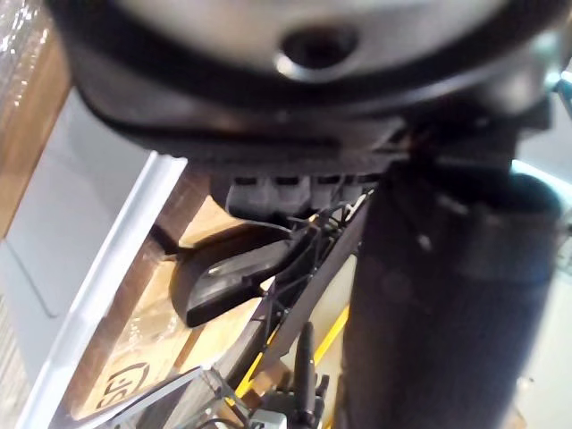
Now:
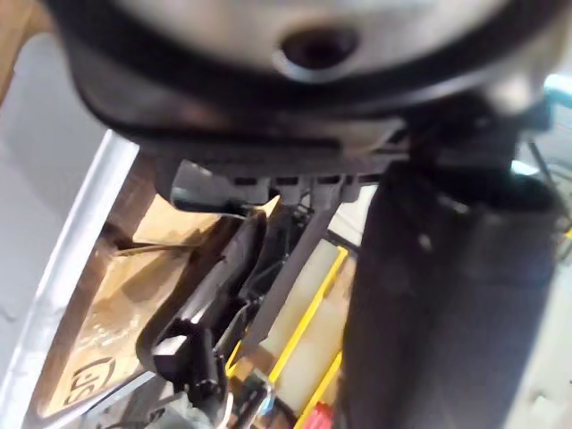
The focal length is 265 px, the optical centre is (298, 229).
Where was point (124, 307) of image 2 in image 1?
[164, 311]
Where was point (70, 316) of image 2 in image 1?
[111, 319]
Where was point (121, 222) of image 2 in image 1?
[169, 226]
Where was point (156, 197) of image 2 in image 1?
[206, 202]
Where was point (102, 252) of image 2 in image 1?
[149, 256]
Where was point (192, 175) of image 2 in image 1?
hidden
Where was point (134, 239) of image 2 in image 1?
[180, 244]
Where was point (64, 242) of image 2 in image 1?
[113, 244]
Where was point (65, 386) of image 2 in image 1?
[99, 390]
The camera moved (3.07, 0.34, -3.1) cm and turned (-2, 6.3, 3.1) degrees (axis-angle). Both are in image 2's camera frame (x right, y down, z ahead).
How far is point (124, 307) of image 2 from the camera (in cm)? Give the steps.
Match in image 1: (164, 311)
Lens distortion: small
Corrected for the turn = (164, 311) rotated by (2, -6.3, -3.1) degrees = (132, 314)
Shift in x = 132 - 124 = 8 px, too small to triangulate
Depth ≈ 40.0 cm
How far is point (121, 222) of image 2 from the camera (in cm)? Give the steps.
Match in image 1: (169, 226)
Lens distortion: small
Corrected for the turn = (169, 226) rotated by (2, -6.3, -3.1) degrees = (130, 225)
Shift in x = 130 - 121 = 9 px, too small to triangulate
Depth ≈ 32.4 cm
